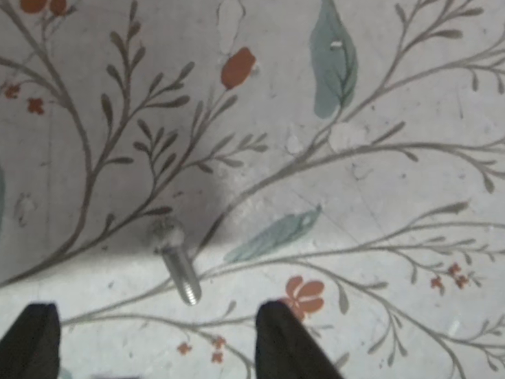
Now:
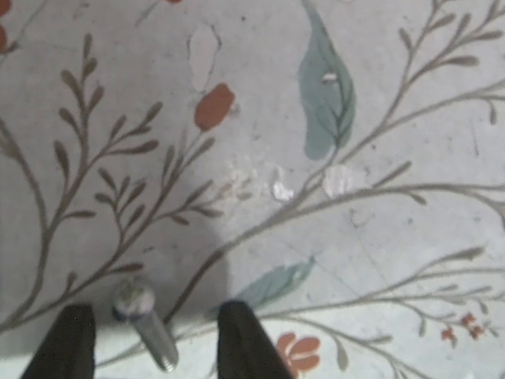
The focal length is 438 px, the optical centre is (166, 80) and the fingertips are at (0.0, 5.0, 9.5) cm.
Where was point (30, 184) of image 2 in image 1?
[79, 132]
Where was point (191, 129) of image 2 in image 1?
[218, 87]
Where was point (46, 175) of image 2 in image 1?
[93, 124]
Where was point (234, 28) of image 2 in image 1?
out of view
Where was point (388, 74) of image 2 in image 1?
[385, 44]
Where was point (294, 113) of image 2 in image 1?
[306, 75]
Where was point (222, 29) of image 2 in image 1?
[246, 0]
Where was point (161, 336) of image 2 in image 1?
[187, 274]
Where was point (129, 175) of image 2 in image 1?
[163, 127]
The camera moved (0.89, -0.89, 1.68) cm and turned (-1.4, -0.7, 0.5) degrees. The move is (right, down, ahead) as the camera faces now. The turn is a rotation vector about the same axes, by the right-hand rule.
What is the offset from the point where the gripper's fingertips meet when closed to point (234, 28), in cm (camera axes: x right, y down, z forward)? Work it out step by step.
Match in image 1: out of view, so can't triangulate
Estimated depth: about 8.4 cm
Right of the camera = (x - centre x) * depth / focal length = (234 - 166) * 8.4 / 438 = 1.3 cm
Down from the camera = (y - centre y) * depth / focal length = (28 - 80) * 8.4 / 438 = -1.0 cm
From the fingertips = (right, down, depth) - fingertips = (1.3, -1.0, 8.4) - (0.0, 5.0, 9.5) = (1.3, -6.0, -1.1) cm
Between the fingers? no
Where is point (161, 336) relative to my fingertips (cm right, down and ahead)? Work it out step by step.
Match in image 1: (187, 274)
Lens distortion: small
With the camera's turn undone = (187, 274) rotated by (1.4, 0.7, -0.5) degrees = (194, 261)
Disparity in y = 261 - 336 = -75 px
Pixels from centre = 261 - 80 = 181 px
Depth = (focal length * move down - pixels from centre * move ahead) / disparity = (438 * (-0.89) - 181 * 1.68) / (-75) = (-389.82 - 304.08) / (-75) = -693.9 / (-75) = 9.3 cm
Right of the camera: about -0.1 cm
Down from the camera: about 5.1 cm
From the fingertips = (right, down, depth) - fingertips = (-0.1, 5.1, 9.3) - (0.0, 5.0, 9.5) = (-0.1, 0.1, -0.2) cm
Between the fingers? yes
